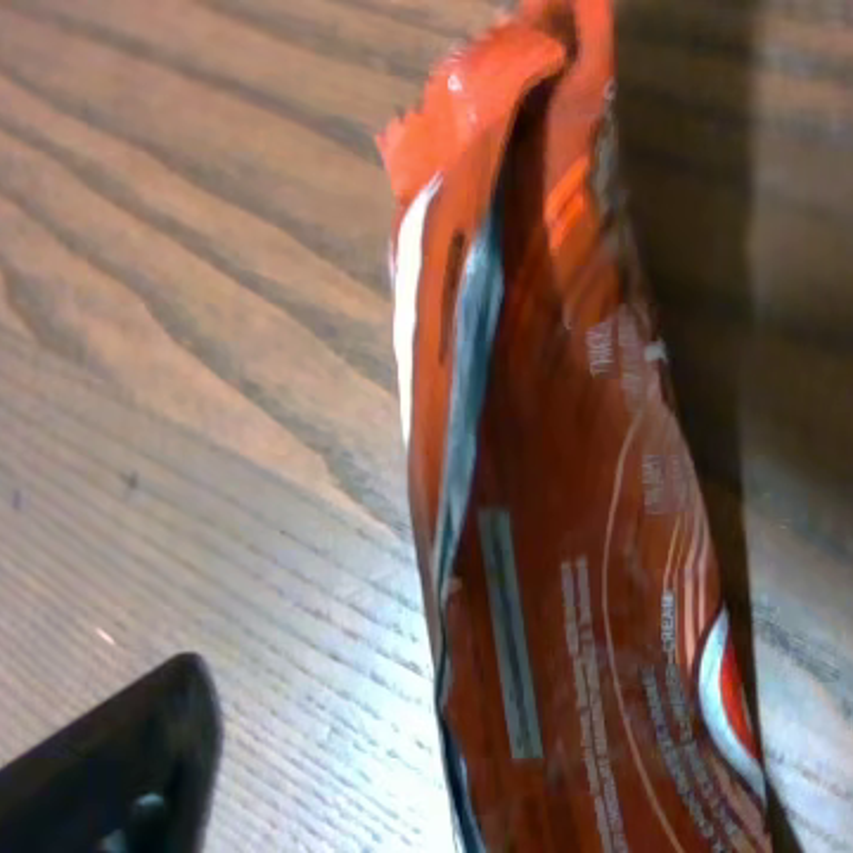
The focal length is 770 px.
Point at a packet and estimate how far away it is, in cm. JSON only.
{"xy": [593, 709], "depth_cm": 9.7}
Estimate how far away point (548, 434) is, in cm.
8.7
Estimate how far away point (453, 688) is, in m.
0.09
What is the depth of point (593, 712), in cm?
9.8
